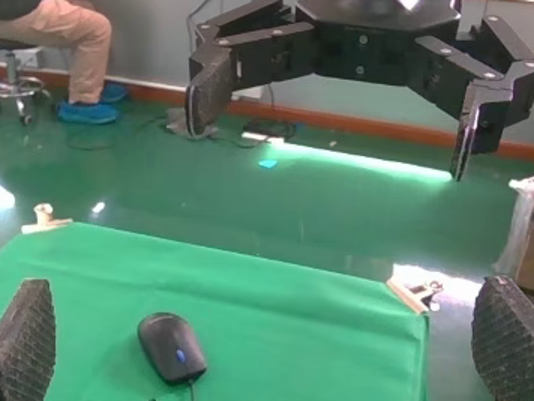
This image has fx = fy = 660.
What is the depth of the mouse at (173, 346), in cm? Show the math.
Actual size: about 5.5 cm
Edges: (151, 358), (195, 336)
Apparent size = sqrt((195 - 151)^2 + (358 - 336)^2) = 49 px
Distance = focal length * actual size / apparent size = 660 * 5.5 / 49 = 74.1 cm
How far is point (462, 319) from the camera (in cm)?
211.2
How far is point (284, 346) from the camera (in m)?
0.77
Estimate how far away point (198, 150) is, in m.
3.12
